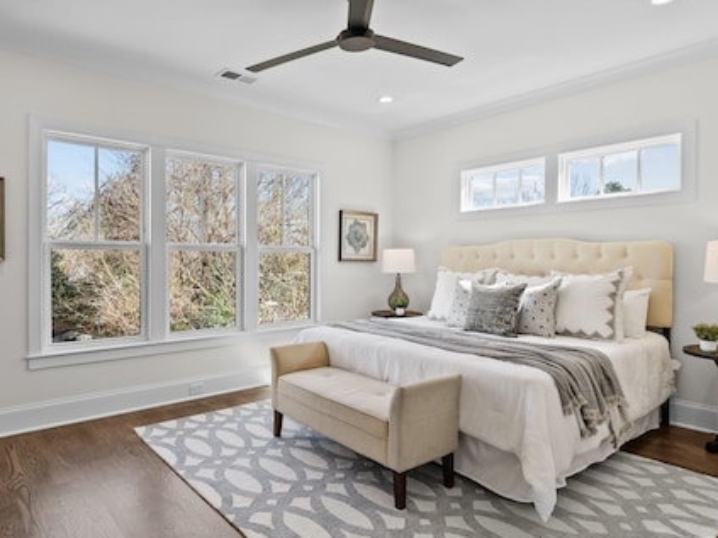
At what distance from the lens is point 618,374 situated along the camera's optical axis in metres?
3.01

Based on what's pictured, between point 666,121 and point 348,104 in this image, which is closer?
point 666,121

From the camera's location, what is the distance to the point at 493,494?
259cm

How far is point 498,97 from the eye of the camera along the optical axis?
4.68 metres

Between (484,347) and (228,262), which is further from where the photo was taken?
(228,262)

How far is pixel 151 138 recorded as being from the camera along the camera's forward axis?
3922 mm

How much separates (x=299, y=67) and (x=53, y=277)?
253cm

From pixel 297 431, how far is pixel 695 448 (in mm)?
2637

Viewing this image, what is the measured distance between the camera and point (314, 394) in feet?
9.55

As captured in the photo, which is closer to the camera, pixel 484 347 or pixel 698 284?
pixel 484 347

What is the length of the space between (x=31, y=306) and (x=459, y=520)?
124 inches

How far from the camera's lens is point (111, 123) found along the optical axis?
3.72 m

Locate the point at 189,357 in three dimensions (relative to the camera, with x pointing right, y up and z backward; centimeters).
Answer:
(-151, -78, -417)

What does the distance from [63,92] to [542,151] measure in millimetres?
4032

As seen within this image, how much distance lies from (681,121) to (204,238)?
3946mm

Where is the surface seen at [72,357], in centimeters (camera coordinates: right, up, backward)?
(-218, -67, -351)

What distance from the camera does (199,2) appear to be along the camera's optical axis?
2882 mm

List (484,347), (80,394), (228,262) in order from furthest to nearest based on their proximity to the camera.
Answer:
(228,262)
(80,394)
(484,347)

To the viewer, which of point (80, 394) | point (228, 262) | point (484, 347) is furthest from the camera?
point (228, 262)

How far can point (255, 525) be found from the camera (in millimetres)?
2213

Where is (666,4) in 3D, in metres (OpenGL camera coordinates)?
(1.83, 1.58, -3.05)

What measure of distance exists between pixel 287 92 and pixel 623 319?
11.0 ft

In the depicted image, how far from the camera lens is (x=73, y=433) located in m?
3.29
